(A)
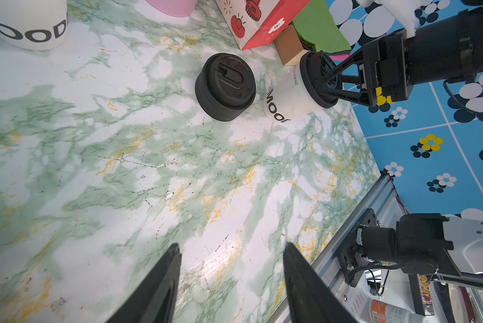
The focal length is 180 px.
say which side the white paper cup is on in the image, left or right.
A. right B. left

B. left

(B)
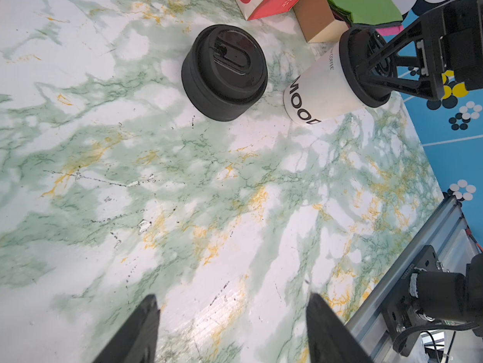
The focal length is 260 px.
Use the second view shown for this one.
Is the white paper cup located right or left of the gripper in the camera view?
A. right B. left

A. right

